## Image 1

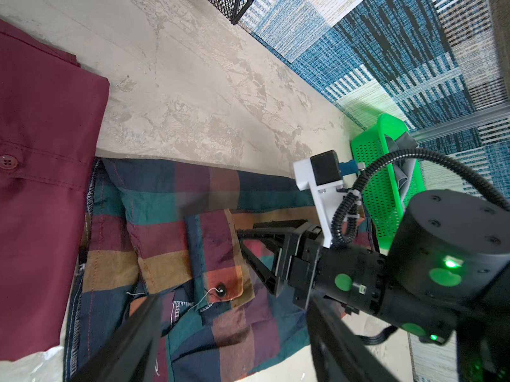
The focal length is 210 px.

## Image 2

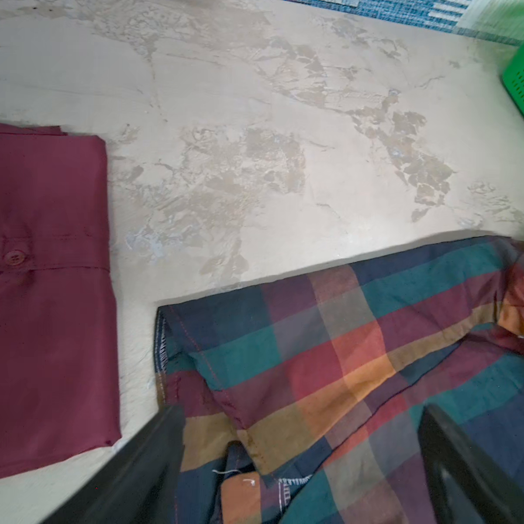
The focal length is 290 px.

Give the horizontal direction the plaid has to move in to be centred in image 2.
left
